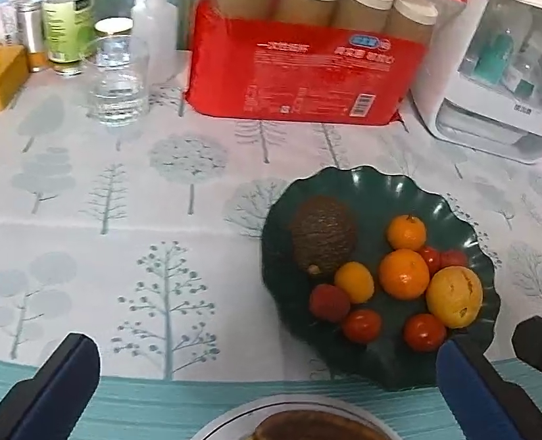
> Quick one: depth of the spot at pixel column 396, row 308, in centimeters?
34.6 centimeters.
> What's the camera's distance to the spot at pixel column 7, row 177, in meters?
0.367 meters, roughly.
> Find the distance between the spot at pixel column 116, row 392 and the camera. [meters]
Around 0.263 meters.
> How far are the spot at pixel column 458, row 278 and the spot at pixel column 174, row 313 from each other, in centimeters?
Looks like 24.1 centimeters.
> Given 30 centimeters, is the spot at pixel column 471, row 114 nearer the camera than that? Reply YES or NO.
NO
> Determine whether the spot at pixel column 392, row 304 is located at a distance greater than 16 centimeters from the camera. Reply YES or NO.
YES
